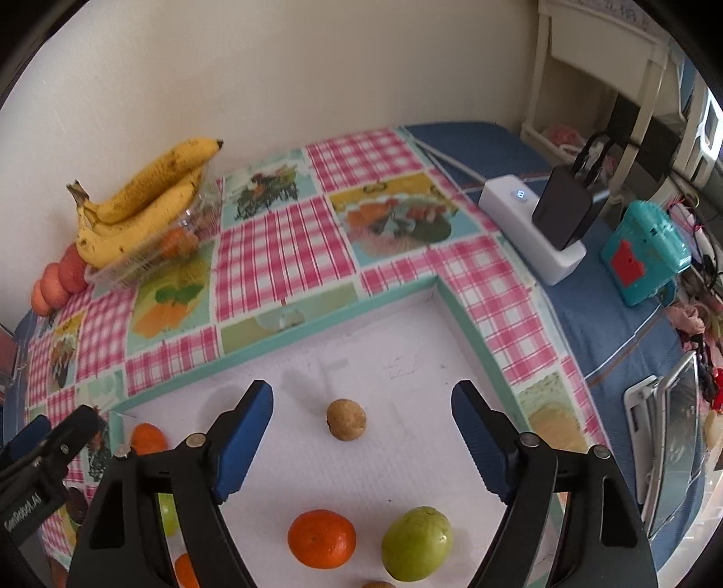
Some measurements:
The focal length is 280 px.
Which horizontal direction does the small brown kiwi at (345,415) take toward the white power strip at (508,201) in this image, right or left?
right
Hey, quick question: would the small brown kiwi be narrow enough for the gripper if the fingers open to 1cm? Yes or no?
no
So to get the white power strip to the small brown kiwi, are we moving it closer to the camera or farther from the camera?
closer
